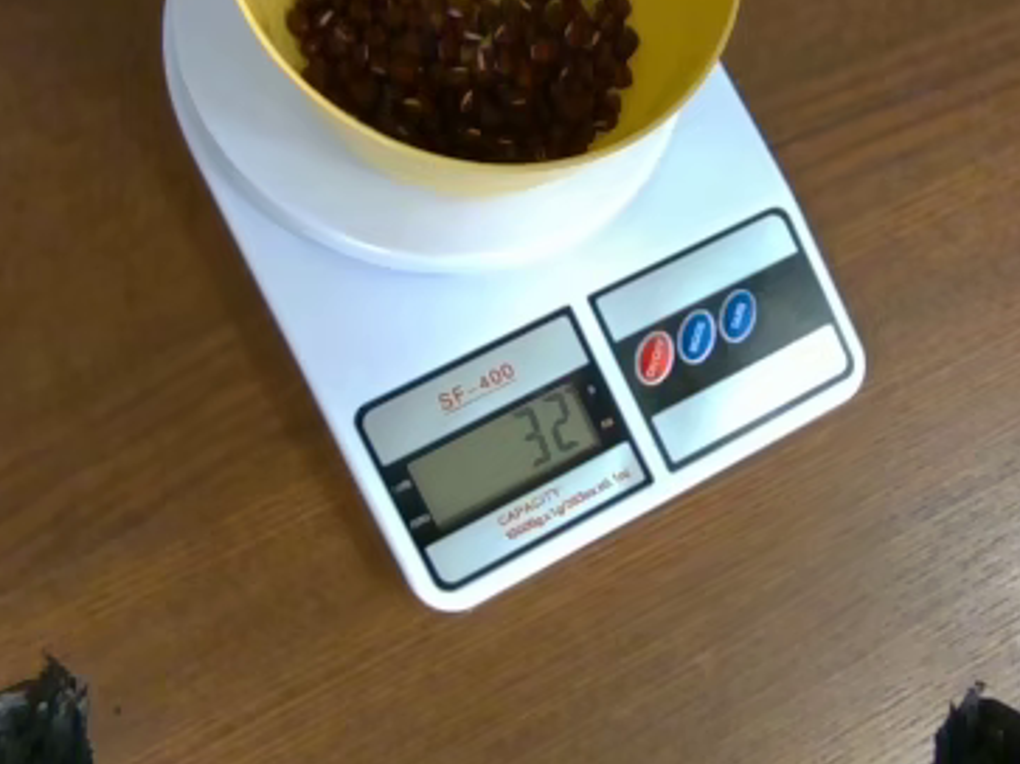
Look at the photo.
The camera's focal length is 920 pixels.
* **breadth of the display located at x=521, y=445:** 0.020 m
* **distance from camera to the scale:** 0.257 m
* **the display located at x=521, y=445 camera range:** 0.255 m
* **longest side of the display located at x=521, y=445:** 0.051 m
